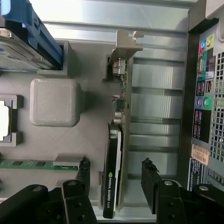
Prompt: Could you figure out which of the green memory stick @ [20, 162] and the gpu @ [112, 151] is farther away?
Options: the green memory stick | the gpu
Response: the green memory stick

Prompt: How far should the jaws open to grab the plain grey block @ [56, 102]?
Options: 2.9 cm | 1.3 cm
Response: 2.9 cm

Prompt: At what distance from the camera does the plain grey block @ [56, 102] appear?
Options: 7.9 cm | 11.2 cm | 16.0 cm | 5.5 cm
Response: 11.2 cm

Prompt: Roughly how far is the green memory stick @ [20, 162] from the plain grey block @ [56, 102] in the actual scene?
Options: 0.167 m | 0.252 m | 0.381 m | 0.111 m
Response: 0.167 m

